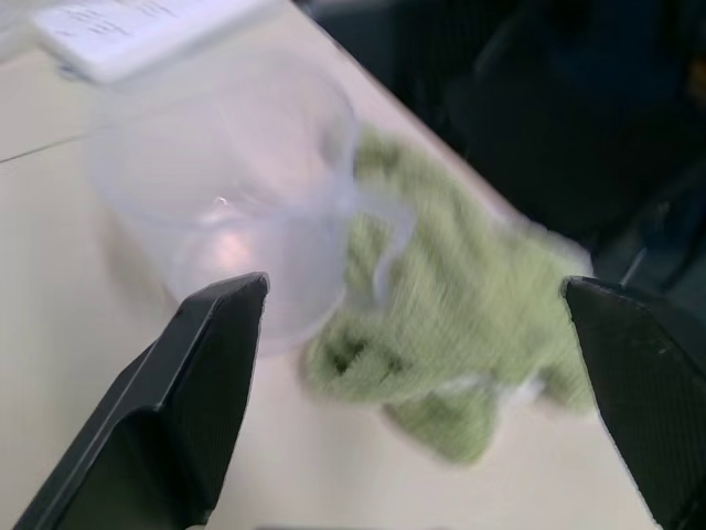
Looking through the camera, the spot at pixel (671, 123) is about 798 mm away.
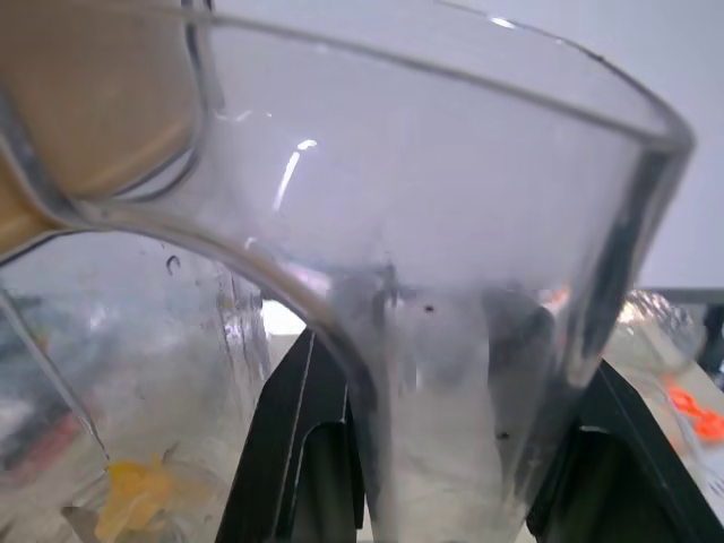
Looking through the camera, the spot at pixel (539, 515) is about 66 mm away.
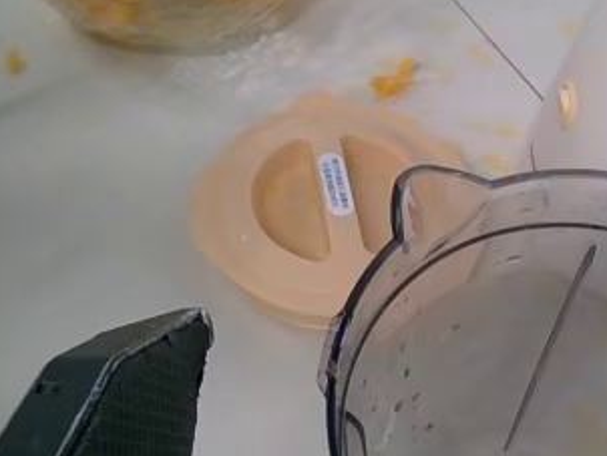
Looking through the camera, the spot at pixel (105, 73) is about 433 mm away.
